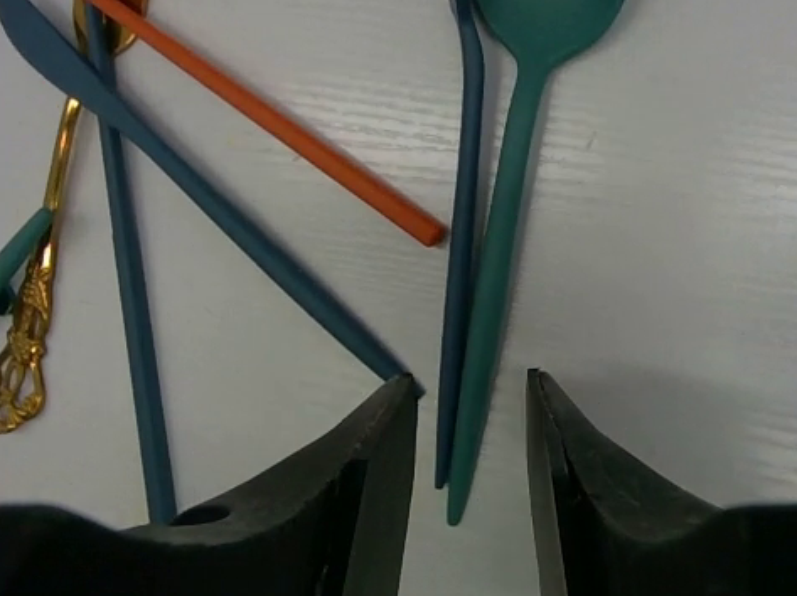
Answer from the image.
Of the orange-red handle seen at (334, 162) and the dark blue utensil seen at (462, 236), the fingers are closer to the dark blue utensil.
